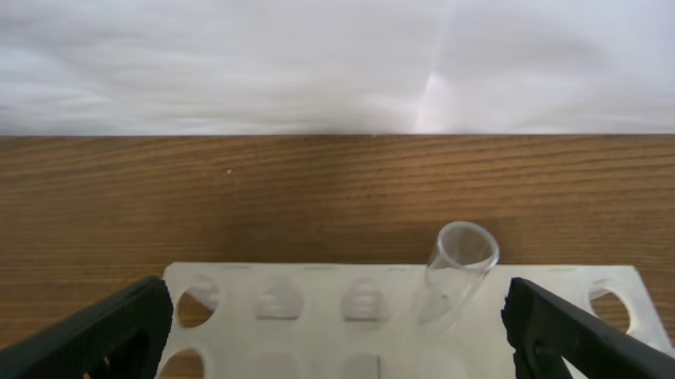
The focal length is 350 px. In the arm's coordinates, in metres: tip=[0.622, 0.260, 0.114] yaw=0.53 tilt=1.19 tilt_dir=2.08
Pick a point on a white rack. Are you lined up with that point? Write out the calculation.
White rack: at (316, 316)
Spot straight below the gripper: (342, 323)
Offset right in the picture ≈ -0.009 m
Offset up in the picture ≈ 0.002 m
Picture right, in the arm's axes = (cos(yaw), sin(yaw)) = (cos(0.53), sin(0.53)) = (0.863, 0.506)
Picture up, in the arm's axes = (-sin(yaw), cos(yaw)) = (-0.506, 0.863)
Move = offset right × picture right + offset up × picture up = -0.009 × (0.863, 0.506) + 0.002 × (-0.506, 0.863) = (-0.009, -0.003) m
Target = tip + move = (0.622, 0.260) + (-0.009, -0.003) = (0.613, 0.257) m
Distance to move = √((-0.009)² + (-0.003)²) = 0.009 m
Lined up (within 0.02 m)? 0.009 < 0.02, so yes
